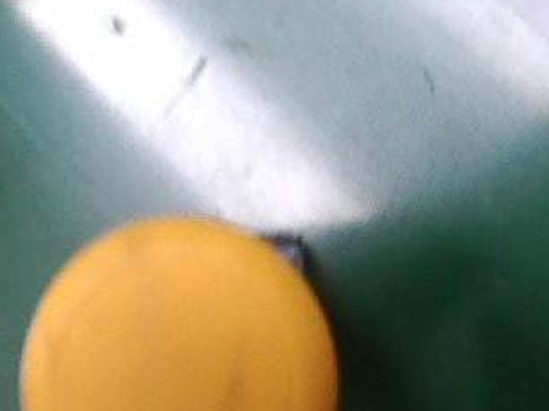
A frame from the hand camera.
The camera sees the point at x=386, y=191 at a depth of 176 millimeters.
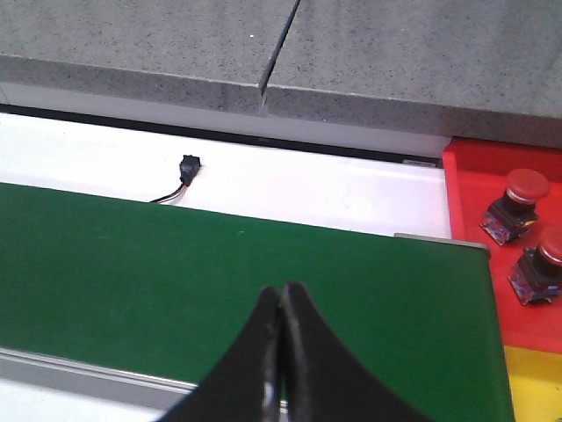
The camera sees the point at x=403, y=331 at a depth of 314 millimeters.
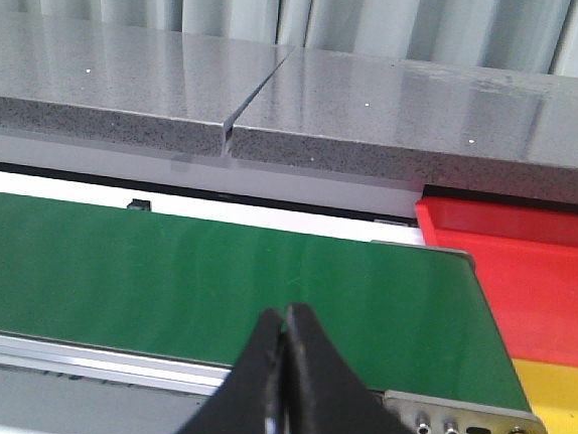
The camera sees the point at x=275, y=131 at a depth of 526 millimeters.
